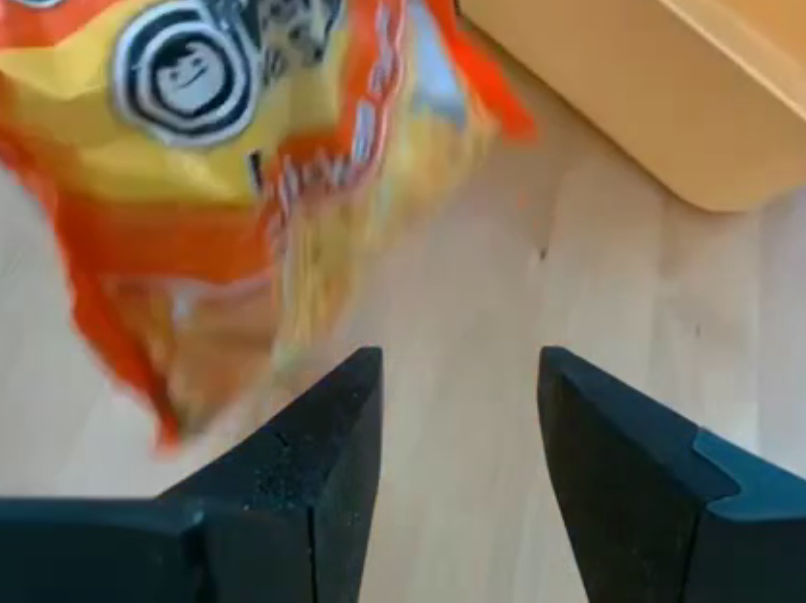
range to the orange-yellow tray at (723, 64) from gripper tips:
16 cm
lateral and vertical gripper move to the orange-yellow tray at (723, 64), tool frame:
right by 10 cm, then up by 5 cm
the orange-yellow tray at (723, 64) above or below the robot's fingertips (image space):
above
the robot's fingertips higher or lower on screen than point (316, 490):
higher
